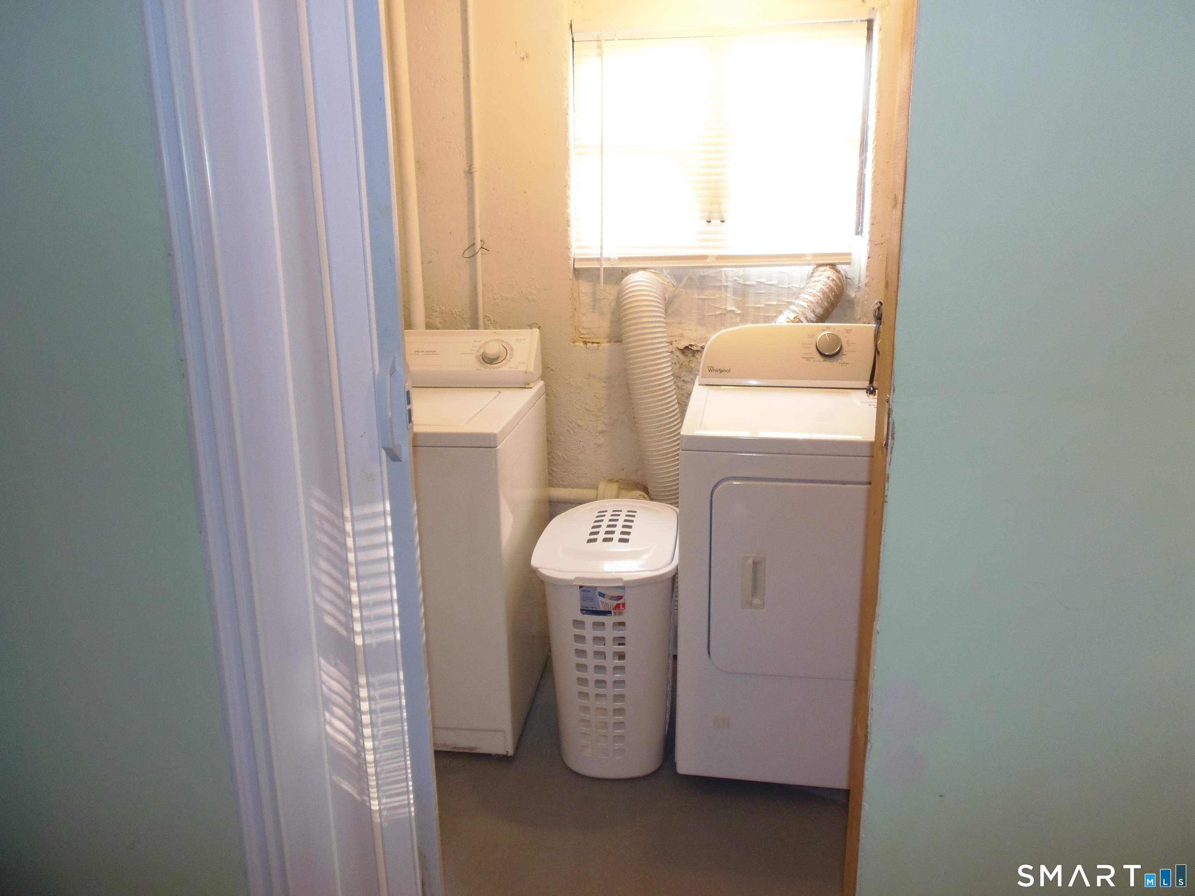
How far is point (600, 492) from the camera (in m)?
2.70
